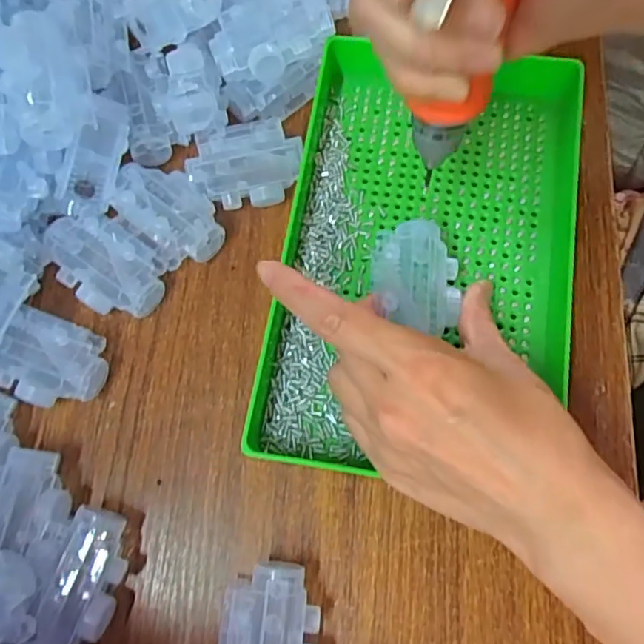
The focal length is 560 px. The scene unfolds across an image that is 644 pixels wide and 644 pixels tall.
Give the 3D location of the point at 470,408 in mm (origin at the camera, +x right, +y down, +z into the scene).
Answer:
(57, 33, 217)

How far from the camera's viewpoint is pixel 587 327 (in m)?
0.312

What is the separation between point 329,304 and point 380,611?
0.158m

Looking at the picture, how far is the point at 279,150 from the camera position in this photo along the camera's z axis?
1.064ft

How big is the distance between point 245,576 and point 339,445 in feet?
0.263

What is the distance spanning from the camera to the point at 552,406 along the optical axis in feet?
0.742

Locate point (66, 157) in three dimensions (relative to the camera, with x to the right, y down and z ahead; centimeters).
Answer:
(-13.9, -9.0, 30.6)

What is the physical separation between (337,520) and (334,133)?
0.221 m

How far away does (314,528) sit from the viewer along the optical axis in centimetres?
28.8

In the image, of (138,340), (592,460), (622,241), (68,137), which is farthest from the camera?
(622,241)

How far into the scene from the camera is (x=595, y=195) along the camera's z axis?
0.334m

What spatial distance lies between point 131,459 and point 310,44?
0.817ft

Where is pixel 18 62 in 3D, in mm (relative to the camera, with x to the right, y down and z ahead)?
(-149, -127, 276)

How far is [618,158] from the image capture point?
54.3 centimetres

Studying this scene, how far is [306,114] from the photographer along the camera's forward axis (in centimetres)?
36.0

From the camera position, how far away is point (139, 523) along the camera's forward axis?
11.56 inches

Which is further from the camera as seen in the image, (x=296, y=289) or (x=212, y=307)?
(x=212, y=307)

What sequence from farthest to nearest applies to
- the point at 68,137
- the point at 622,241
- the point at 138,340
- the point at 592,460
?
the point at 622,241 → the point at 138,340 → the point at 68,137 → the point at 592,460

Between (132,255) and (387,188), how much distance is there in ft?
0.494

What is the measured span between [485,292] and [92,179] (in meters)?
0.226

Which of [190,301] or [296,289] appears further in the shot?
[190,301]

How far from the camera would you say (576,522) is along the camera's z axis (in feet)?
0.674
